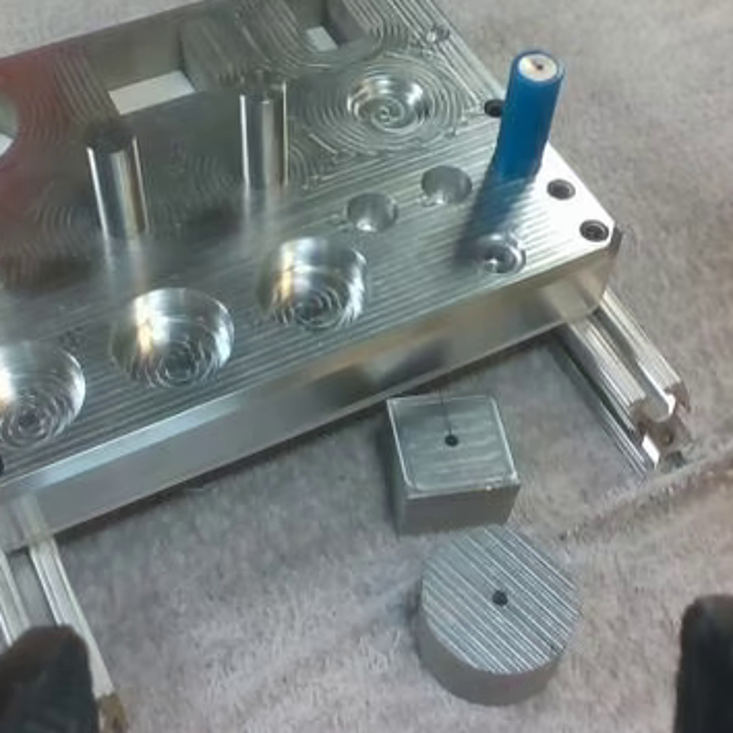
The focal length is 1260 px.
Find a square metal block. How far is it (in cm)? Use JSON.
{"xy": [454, 477], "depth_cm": 42.2}
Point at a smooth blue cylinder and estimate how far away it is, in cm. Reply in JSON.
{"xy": [537, 73], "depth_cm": 43.1}
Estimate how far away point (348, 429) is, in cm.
46.5
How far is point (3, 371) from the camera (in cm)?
40.9
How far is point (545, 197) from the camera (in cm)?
46.0
